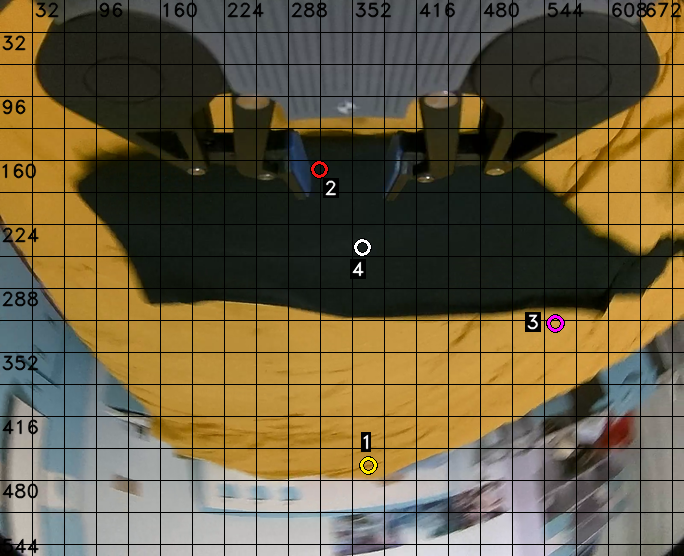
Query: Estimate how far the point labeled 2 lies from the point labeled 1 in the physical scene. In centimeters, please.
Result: 147.0 cm
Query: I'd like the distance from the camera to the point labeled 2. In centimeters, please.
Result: 22.2 cm
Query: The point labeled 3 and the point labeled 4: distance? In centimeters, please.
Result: 48.0 cm
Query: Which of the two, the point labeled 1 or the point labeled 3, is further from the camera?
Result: The point labeled 1
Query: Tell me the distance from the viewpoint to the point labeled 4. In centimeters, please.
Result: 30.7 cm
